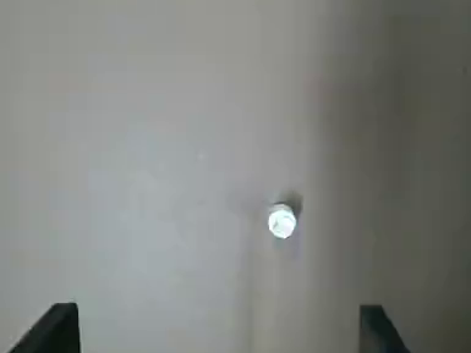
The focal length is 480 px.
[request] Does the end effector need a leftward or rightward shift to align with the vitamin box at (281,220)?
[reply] To line up with the vitamin box at (281,220), the gripper must shift right.
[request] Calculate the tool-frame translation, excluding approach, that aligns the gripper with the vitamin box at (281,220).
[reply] To center the vitamin box at (281,220) on the tool axis, the gripper moves 0.043 m right and 0.075 m down.
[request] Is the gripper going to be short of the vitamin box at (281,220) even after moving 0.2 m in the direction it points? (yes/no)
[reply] yes
